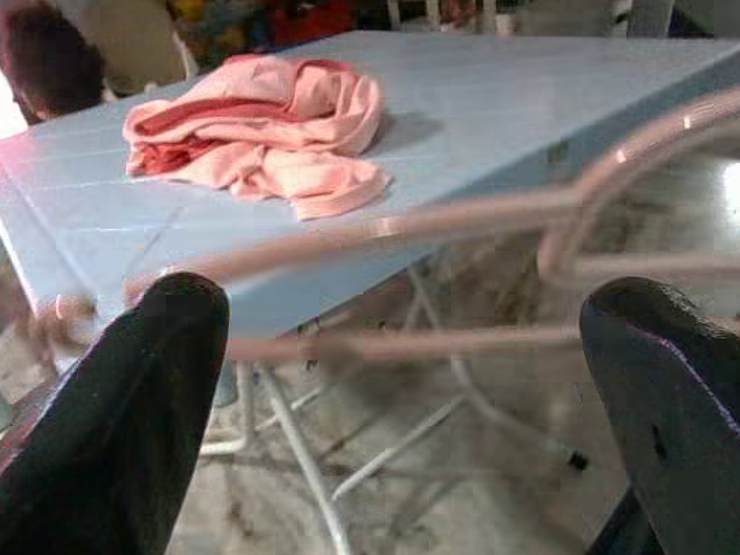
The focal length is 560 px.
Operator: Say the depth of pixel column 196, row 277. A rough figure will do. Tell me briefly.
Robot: Pixel column 196, row 277 lies at roughly 9 cm from the camera.
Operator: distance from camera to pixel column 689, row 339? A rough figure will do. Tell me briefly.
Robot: Pixel column 689, row 339 appears at a camera distance of 7 cm.
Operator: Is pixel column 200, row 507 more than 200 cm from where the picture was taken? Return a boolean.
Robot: false
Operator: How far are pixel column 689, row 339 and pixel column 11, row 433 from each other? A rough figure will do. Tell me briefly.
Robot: The distance from pixel column 689, row 339 to pixel column 11, row 433 is 8 cm.
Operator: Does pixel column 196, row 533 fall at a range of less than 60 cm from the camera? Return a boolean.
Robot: false
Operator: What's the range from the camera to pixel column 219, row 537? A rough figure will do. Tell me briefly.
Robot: Relative to the camera, pixel column 219, row 537 sits at a depth of 101 cm.
